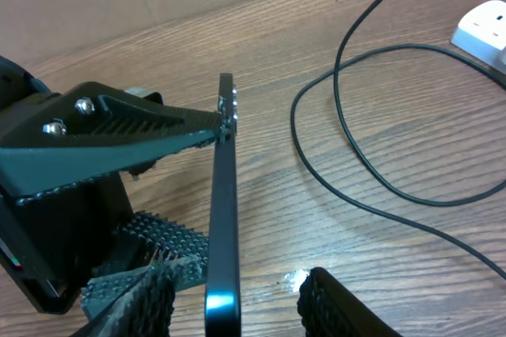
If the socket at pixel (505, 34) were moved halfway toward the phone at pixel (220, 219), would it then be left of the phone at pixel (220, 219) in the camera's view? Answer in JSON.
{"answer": "no"}
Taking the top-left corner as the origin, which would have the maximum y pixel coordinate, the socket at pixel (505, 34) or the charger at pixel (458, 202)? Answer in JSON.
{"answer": "the charger"}
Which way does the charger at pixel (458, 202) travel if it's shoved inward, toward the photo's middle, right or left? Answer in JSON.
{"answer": "left"}
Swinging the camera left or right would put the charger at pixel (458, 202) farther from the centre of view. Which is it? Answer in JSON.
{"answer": "left"}
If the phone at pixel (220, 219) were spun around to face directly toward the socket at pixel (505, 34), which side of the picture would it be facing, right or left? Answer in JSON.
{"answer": "right"}
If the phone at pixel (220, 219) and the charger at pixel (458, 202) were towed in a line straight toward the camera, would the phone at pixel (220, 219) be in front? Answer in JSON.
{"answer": "yes"}
